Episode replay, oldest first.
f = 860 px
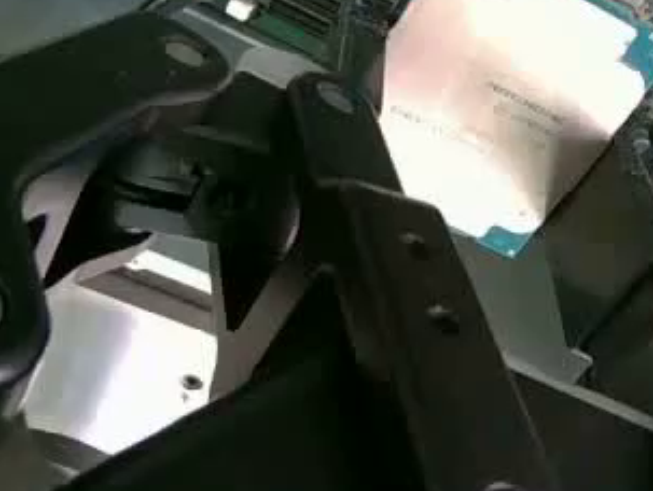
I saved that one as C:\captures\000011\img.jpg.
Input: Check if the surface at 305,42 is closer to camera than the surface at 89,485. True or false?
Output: False
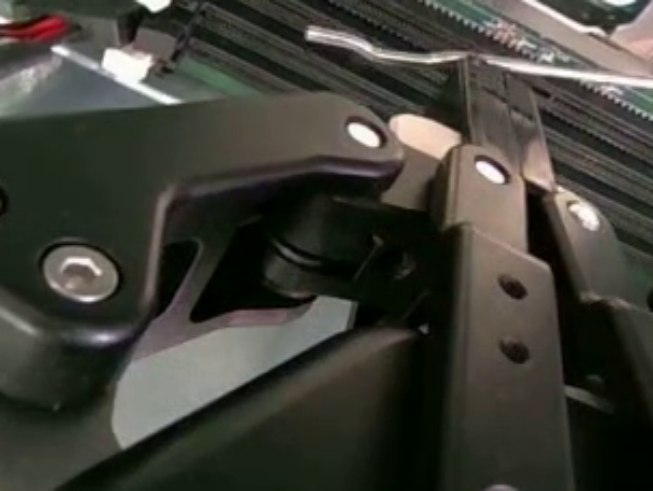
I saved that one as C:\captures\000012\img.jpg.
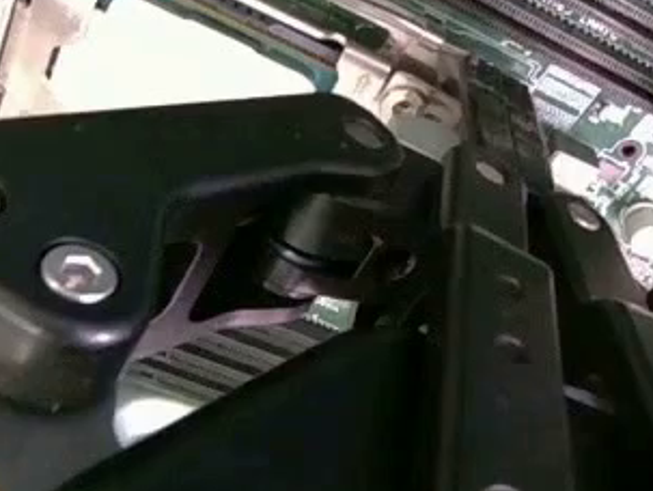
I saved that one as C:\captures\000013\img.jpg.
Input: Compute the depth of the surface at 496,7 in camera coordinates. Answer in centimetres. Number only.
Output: 13.9
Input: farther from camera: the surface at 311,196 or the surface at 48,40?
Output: surface at 48,40
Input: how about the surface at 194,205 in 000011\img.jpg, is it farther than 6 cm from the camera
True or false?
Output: True
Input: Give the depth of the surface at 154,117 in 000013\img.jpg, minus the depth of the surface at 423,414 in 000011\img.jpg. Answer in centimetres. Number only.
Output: 3.2
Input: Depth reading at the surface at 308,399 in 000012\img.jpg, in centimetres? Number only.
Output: 7.8
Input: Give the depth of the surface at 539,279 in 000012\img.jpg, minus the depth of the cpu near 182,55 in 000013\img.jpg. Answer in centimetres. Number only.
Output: -5.0
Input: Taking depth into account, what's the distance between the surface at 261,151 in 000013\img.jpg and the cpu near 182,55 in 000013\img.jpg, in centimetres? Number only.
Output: 5.3
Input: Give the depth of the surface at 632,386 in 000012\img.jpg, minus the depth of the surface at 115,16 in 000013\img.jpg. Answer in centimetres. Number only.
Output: -5.6
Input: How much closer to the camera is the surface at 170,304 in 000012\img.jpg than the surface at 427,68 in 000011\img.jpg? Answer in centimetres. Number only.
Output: 4.0
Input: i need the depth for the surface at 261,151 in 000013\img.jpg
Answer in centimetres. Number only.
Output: 10.3
